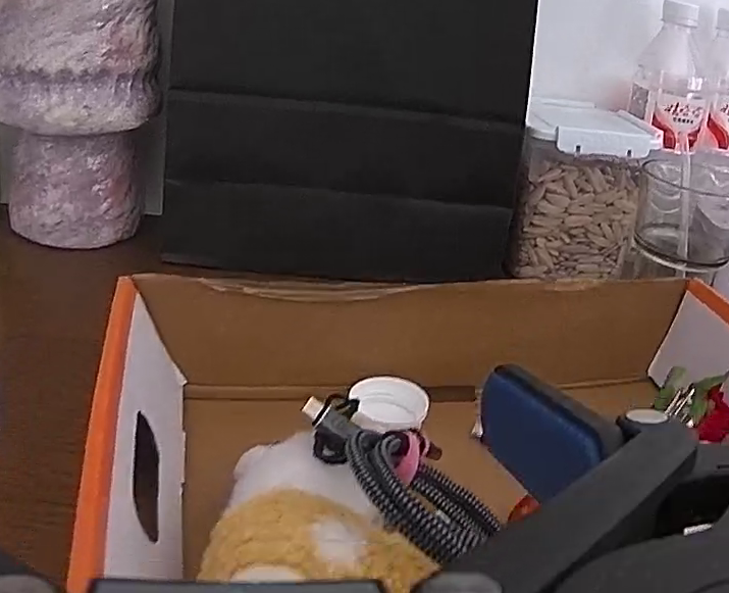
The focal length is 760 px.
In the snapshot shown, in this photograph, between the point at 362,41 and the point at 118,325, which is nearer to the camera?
the point at 118,325

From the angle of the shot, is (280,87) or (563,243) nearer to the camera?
(280,87)

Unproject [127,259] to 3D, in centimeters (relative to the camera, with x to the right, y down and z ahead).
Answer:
(-17.4, -2.5, 54.4)

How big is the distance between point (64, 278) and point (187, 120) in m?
0.141

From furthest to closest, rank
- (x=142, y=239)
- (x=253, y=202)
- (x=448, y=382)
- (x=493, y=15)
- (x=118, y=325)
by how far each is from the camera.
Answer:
(x=142, y=239) > (x=253, y=202) > (x=493, y=15) > (x=448, y=382) > (x=118, y=325)

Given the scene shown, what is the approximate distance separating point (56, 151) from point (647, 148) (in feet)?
1.443

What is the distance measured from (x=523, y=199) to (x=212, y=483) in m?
0.332

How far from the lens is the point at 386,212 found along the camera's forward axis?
54.4 cm

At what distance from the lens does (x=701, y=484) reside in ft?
0.299

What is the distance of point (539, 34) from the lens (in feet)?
2.001

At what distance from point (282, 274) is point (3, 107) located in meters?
0.240

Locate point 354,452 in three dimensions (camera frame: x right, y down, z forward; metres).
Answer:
(-0.003, 0.053, 0.256)

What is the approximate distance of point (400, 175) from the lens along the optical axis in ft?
1.759

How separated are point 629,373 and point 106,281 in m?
0.353

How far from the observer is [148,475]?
0.915 ft

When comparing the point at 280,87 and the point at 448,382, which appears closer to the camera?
the point at 448,382

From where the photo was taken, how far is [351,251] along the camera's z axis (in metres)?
0.555

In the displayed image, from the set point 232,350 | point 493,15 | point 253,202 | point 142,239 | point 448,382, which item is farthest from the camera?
point 142,239

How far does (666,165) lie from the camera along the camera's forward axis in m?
0.544

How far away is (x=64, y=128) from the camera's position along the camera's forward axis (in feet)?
1.615

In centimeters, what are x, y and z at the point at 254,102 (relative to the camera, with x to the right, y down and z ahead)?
(-7.5, -13.4, 51.1)

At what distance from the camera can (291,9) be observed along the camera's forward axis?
48.8 centimetres

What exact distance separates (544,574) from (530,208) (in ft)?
1.675
